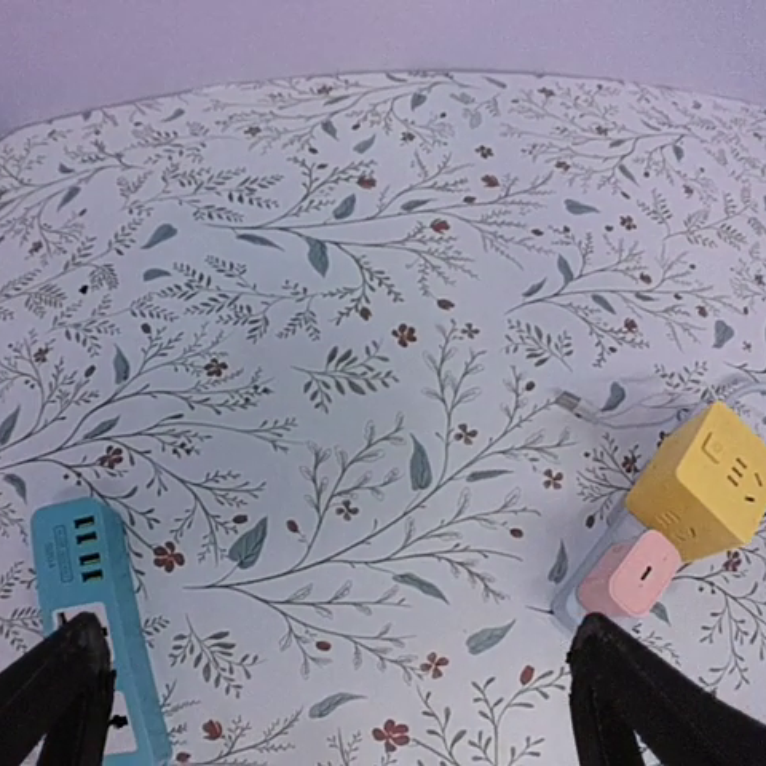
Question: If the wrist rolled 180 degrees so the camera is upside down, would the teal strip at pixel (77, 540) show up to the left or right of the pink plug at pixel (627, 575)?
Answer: right

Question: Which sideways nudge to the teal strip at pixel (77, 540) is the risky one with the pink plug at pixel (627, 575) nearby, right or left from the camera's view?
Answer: right

